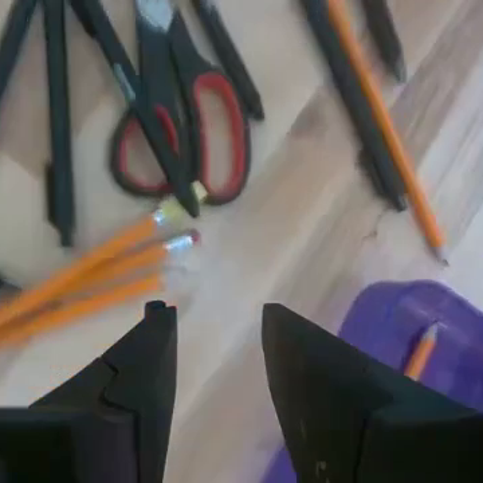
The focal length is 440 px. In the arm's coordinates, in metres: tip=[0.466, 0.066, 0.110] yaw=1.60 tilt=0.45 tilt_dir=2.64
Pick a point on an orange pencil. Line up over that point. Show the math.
Orange pencil: pixel (434, 234)
Spot straight below the gripper: (146, 285)
Gap right in the picture ≈ 0.173 m
Gap up in the picture ≈ 0.028 m
Picture right, in the arm's axes = (cos(yaw), sin(yaw)) = (cos(1.60), sin(1.60)) = (-0.029, 1.000)
Picture up, in the arm's axes = (-sin(yaw), cos(yaw)) = (-1.000, -0.029)
Move = gap right × picture right + gap up × picture up = 0.173 × (-0.029, 1.000) + 0.028 × (-1.000, -0.029) = (-0.033, 0.172) m
Target = tip + move = (0.466, 0.066) + (-0.033, 0.172) = (0.433, 0.238) m
Distance to move = √((-0.033)² + 0.172²) = 0.175 m
Lined up before moving (within 0.02 m)? 0.175 ≥ 0.02, so no
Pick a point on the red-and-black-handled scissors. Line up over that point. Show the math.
Red-and-black-handled scissors: pixel (171, 55)
Spot straight below the gripper: (146, 285)
Gap right in the picture ≈ 0.011 m
Gap up in the picture ≈ 0.118 m
Picture right, in the arm's axes = (cos(yaw), sin(yaw)) = (cos(1.60), sin(1.60)) = (-0.029, 1.000)
Picture up, in the arm's axes = (-sin(yaw), cos(yaw)) = (-1.000, -0.029)
Move = gap right × picture right + gap up × picture up = 0.011 × (-0.029, 1.000) + 0.118 × (-1.000, -0.029) = (-0.118, 0.008) m
Target = tip + move = (0.466, 0.066) + (-0.118, 0.008) = (0.348, 0.074) m
Distance to move = √((-0.118)² + 0.008²) = 0.118 m
Lined up before moving (within 0.02 m)? 0.118 ≥ 0.02, so no
